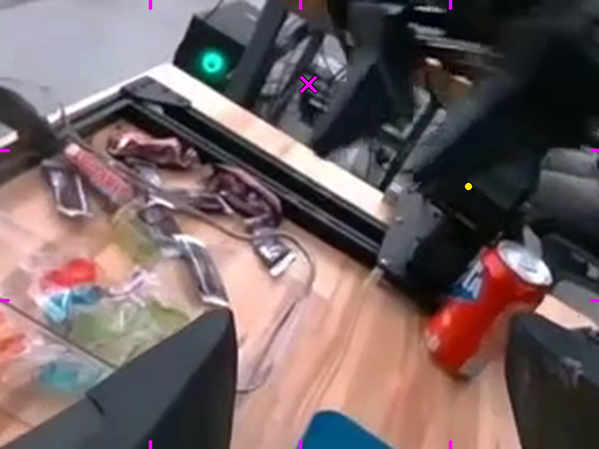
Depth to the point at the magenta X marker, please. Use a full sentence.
From the viewpoint of this photo, the point at the magenta X marker is 2.81 m away.

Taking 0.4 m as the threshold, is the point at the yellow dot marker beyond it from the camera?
Yes.

